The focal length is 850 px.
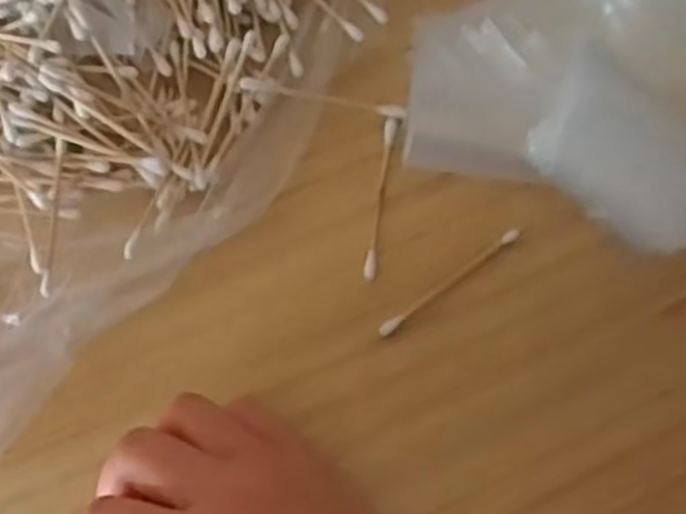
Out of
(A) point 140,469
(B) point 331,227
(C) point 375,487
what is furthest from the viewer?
(B) point 331,227

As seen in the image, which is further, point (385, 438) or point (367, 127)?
point (367, 127)

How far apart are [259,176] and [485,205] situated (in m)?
0.095

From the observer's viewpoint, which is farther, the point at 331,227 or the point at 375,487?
the point at 331,227

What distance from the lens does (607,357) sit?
34.1 cm

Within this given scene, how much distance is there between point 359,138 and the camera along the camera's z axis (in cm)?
36.8

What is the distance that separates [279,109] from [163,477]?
16.2cm

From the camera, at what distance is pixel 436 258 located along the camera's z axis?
1.153 ft

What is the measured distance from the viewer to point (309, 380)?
340mm

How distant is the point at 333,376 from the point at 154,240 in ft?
0.295

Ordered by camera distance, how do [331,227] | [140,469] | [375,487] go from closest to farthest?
1. [140,469]
2. [375,487]
3. [331,227]

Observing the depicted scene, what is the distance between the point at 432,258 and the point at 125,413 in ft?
0.450

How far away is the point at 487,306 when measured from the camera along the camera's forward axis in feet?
1.136

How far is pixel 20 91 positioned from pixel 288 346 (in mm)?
156

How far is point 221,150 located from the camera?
0.358m

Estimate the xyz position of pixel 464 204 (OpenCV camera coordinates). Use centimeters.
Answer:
(5.1, -2.2, 35.9)

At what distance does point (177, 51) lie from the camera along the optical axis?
372 mm

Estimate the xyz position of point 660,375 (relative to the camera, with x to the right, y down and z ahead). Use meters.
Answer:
(0.128, 0.048, 0.340)

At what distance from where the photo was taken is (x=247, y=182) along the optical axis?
1.156ft

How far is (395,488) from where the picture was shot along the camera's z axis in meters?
0.323

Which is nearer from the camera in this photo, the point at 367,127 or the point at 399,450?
the point at 399,450

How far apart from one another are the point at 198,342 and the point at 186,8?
5.67 inches

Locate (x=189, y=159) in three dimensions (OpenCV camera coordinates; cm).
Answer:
(-6.4, -4.0, 35.7)
